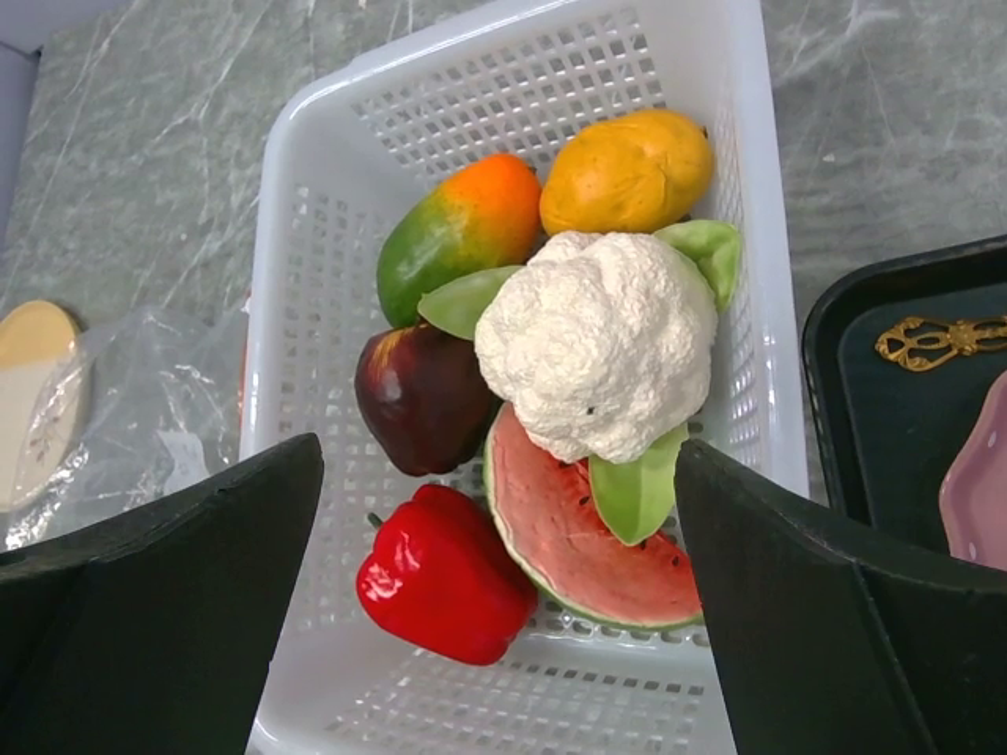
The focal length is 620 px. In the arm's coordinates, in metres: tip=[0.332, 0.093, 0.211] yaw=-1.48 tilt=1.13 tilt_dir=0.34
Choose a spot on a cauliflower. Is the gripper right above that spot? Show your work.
Cauliflower: pixel (595, 337)
Where the gripper would land: (685, 476)
Gap right in the image: about -0.013 m
Gap up in the image: about 0.054 m
Image right, in the arm's axes = (cos(yaw), sin(yaw)) = (cos(-1.48), sin(-1.48)) = (0.091, -0.996)
Image up, in the arm's axes = (-sin(yaw), cos(yaw)) = (0.996, 0.091)
Move = gap right * image right + gap up * image up = -0.013 * (0.091, -0.996) + 0.054 * (0.996, 0.091) = (0.053, 0.018) m
Target = tip + move = (0.332, 0.093) + (0.053, 0.018) = (0.385, 0.111) m
Distance to move = sqrt(0.053^2 + 0.018^2) = 0.056 m
Lined up (within 0.02 m)? 0.056 >= 0.02, so no
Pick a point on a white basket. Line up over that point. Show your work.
White basket: pixel (515, 74)
Where the gripper would land: (685, 476)
Gap right in the image: about -0.056 m
Gap up in the image: about 0.200 m
Image right, in the arm's axes = (cos(yaw), sin(yaw)) = (cos(-1.48), sin(-1.48)) = (0.091, -0.996)
Image up, in the arm's axes = (-sin(yaw), cos(yaw)) = (0.996, 0.091)
Move = gap right * image right + gap up * image up = -0.056 * (0.091, -0.996) + 0.200 * (0.996, 0.091) = (0.194, 0.074) m
Target = tip + move = (0.332, 0.093) + (0.194, 0.074) = (0.526, 0.167) m
Distance to move = sqrt(0.194^2 + 0.074^2) = 0.208 m
Lined up before moving (within 0.02 m)? 0.208 >= 0.02, so no
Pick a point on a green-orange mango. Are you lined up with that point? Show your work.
Green-orange mango: pixel (477, 224)
Where the gripper would land: (685, 476)
Gap right in the image: about -0.089 m
Gap up in the image: about 0.133 m
Image right, in the arm's axes = (cos(yaw), sin(yaw)) = (cos(-1.48), sin(-1.48)) = (0.091, -0.996)
Image up, in the arm's axes = (-sin(yaw), cos(yaw)) = (0.996, 0.091)
Move = gap right * image right + gap up * image up = -0.089 * (0.091, -0.996) + 0.133 * (0.996, 0.091) = (0.124, 0.101) m
Target = tip + move = (0.332, 0.093) + (0.124, 0.101) = (0.456, 0.194) m
Distance to move = sqrt(0.124^2 + 0.101^2) = 0.160 m
Lined up (within 0.02 m)? 0.160 >= 0.02, so no
